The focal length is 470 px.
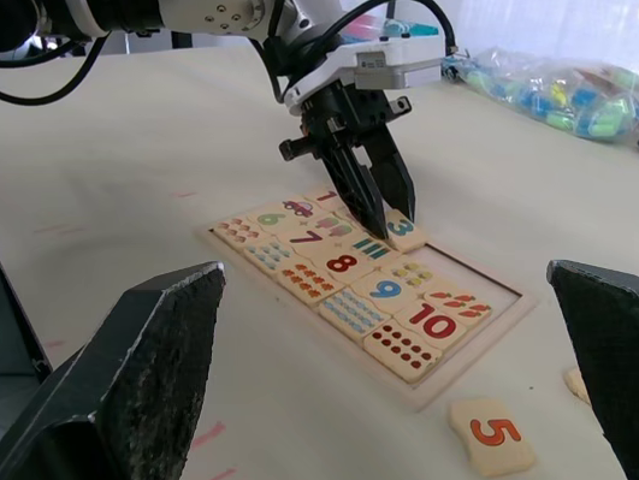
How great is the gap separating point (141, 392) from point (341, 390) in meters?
0.17

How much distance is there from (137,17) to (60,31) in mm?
51

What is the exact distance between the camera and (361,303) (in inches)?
10.71

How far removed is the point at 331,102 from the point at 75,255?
0.19m

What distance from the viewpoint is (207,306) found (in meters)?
0.09

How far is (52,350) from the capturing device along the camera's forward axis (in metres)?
0.24

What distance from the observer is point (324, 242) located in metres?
0.33

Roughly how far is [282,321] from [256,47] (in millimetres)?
201

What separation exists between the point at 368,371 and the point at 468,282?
108 mm

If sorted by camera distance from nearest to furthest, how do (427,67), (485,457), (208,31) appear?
1. (485,457)
2. (427,67)
3. (208,31)

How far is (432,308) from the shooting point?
0.27 metres

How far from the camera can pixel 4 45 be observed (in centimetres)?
29.8

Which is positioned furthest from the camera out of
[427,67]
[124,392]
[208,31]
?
[208,31]

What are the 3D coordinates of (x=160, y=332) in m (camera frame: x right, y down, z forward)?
(-0.024, 0.014, 0.071)

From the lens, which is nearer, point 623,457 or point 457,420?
point 623,457

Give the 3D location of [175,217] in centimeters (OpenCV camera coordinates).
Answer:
(-10.6, -1.6, 35.3)

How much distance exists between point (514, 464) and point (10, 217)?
1.150 feet

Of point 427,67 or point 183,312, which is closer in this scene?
point 183,312

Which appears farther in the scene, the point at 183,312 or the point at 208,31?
the point at 208,31

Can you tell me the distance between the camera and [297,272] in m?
0.29

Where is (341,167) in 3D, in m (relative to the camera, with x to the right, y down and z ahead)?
(0.015, -0.050, 0.330)

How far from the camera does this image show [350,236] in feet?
1.09

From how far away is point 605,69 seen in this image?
596mm
